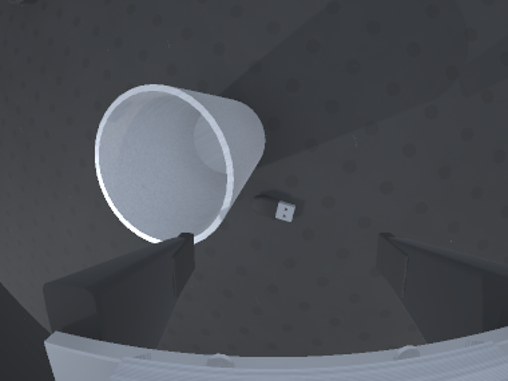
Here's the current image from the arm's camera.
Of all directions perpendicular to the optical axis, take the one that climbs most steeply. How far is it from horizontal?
25 degrees

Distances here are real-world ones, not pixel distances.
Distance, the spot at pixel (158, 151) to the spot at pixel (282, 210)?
0.095 m

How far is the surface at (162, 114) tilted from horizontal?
82 degrees

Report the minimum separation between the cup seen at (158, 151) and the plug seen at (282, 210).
0.017 m

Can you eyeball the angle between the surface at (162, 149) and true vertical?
8 degrees

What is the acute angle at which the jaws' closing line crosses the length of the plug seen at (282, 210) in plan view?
11 degrees

